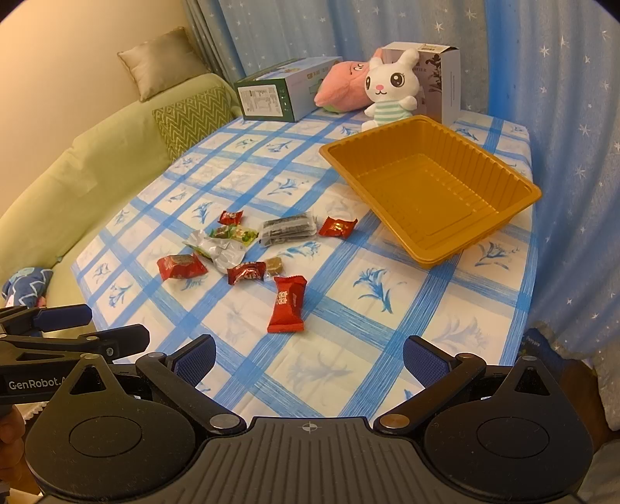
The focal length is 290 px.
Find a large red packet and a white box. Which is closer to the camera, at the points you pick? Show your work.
Large red packet: pixel (287, 319), depth ≈ 31.0 cm
White box: pixel (438, 69), depth ≈ 42.1 cm
Compare the depths: 31.0 < 42.1
Closer to the camera: large red packet
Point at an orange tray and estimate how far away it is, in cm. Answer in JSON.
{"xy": [440, 191], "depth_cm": 40.4}
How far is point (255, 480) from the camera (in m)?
0.04
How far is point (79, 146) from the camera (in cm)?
105.8
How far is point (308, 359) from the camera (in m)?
0.29
